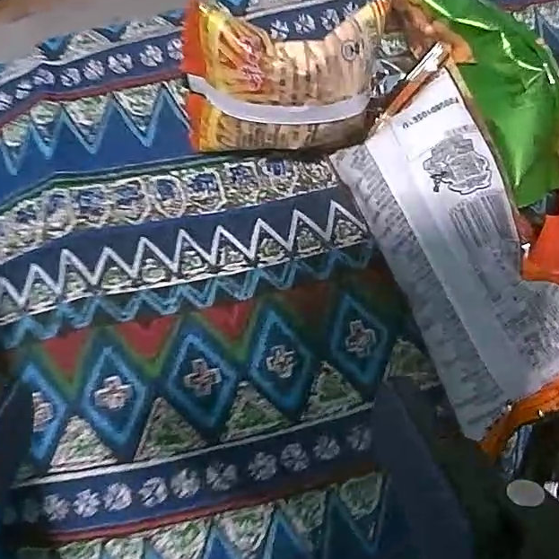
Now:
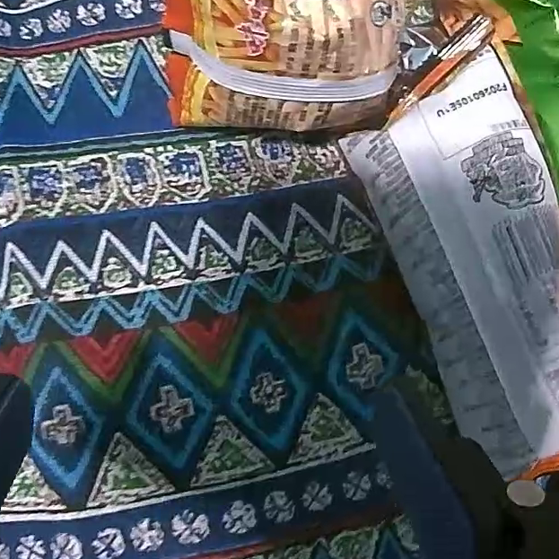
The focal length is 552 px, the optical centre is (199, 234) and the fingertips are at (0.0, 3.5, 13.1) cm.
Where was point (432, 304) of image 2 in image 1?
[410, 279]
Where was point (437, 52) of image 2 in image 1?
[405, 77]
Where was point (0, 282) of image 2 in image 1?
[57, 281]
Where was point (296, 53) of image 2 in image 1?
[286, 86]
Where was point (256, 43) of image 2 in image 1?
[254, 80]
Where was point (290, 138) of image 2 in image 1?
[289, 157]
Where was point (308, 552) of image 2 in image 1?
[322, 496]
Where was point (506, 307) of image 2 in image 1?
[465, 272]
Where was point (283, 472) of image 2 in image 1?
[297, 427]
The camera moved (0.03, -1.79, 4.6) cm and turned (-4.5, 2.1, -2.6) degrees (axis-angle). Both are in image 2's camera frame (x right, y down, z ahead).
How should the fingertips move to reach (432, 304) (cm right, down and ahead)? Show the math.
Same point in image 1: (410, 279)
Lens distortion: large, but it mostly cancels out here
Corrected for the turn = (410, 279) rotated by (4.5, -2.1, 2.6) degrees = (385, 244)
Shift in y = 244 - 304 = -60 px
Pixels from centre = 244 - 234 = 10 px
Depth = (focal length × move down - pixels from centre × move ahead) / shift = (552 × (-1.79) - 10 × 4.6) / (-60) = (-988.08 - 46) / (-60) = -1034.08 / (-60) = 17.2 cm
Right of the camera ≈ 7.8 cm
Down from the camera ≈ 2.3 cm
From the fingertips = (right, down, depth) - fingertips = (7.8, 2.3, 17.2) - (0.0, 3.5, 13.1) = (7.8, -1.2, 4.1) cm
Is that point where the fingertips would close? no
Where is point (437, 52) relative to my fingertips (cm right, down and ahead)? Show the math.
Same point in image 1: (405, 77)
Lens distortion: too large to triangulate
Depth ≈ 18.2 cm
Right of the camera ≈ 8.8 cm
Down from the camera ≈ -6.7 cm
From the fingertips = (right, down, depth) - fingertips = (8.8, -6.7, 18.2) - (0.0, 3.5, 13.1) = (8.8, -10.2, 5.1) cm
Is that point where the fingertips would close? no
